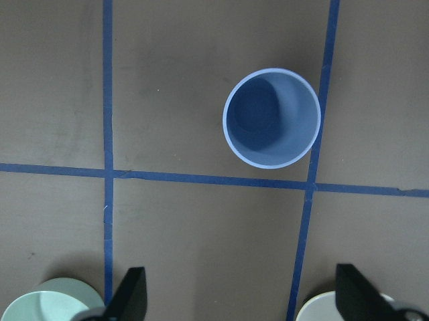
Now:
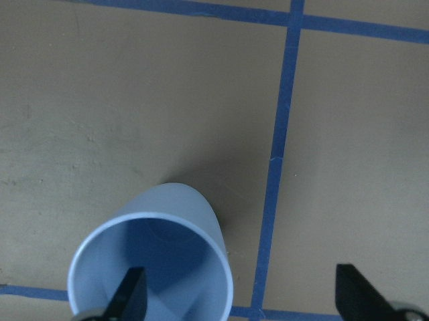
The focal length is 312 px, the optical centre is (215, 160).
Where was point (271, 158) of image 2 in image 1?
[323, 67]
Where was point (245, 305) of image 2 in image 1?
[303, 180]
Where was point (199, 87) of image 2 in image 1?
[271, 16]
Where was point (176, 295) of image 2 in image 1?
[269, 149]
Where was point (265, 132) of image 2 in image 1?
[318, 47]
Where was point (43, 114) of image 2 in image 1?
[161, 40]
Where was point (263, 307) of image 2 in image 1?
[316, 181]
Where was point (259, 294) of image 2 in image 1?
[313, 170]
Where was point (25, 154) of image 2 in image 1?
[147, 70]
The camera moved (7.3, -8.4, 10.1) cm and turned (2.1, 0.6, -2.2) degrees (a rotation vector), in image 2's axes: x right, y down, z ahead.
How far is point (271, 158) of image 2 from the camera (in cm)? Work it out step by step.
Match in image 1: (323, 67)
Lens distortion: small
Without the rotation = (323, 67) rotated by (-2.1, -0.6, 2.2) degrees = (322, 84)
Shift in y = 84 - 158 = -74 px
Pixels from centre = 84 - 160 = -76 px
Depth = (focal length * move down - pixels from centre * move ahead) / shift = (312 * (-8.4) - (-76) * 10.1) / (-74) = (-2620.8 - (-767.6)) / (-74) = -1853.2 / (-74) = 25.0 cm
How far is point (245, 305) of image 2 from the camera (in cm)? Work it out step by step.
Match in image 1: (303, 180)
Lens distortion: small
Without the rotation = (303, 180) rotated by (-2.1, -0.6, 2.2) degrees = (299, 195)
Shift in y = 195 - 305 = -110 px
Pixels from centre = 195 - 160 = 35 px
Depth = (focal length * move down - pixels from centre * move ahead) / shift = (312 * (-8.4) - 35 * 10.1) / (-110) = (-2620.8 - 353.5) / (-110) = -2974.3 / (-110) = 27.0 cm
